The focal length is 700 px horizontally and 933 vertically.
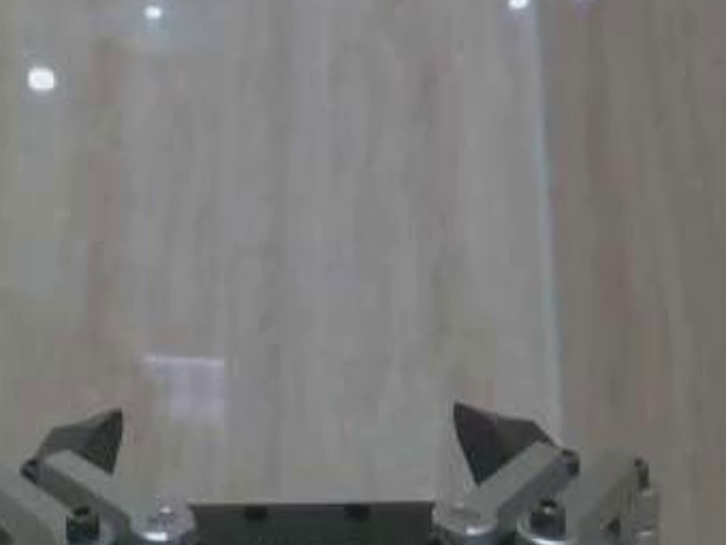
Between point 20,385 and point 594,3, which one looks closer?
point 20,385

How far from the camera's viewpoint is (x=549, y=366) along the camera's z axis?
13.68 inches

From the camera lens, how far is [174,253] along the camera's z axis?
305 millimetres

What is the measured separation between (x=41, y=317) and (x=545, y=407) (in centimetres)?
23.1

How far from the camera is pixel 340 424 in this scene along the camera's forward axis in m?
0.311

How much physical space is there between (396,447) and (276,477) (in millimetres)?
55

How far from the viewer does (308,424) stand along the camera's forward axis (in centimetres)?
30.6

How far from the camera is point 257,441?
0.298 m

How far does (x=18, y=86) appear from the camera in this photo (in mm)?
299

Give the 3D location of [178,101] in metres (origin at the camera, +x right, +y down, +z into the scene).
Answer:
(-0.088, -0.061, 0.321)

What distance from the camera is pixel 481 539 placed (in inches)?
4.88

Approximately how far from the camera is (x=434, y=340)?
33.3cm

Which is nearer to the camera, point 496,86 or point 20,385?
point 20,385

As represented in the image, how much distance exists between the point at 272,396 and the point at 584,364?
0.153 metres

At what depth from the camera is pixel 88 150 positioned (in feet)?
0.992

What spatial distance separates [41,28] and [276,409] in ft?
0.571

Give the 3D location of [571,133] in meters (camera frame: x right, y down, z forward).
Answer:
(0.108, -0.055, 0.381)

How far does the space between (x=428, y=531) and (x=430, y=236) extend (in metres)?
0.222

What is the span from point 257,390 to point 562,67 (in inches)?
8.42

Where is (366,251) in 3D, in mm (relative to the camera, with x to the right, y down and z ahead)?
(1, -8, 333)
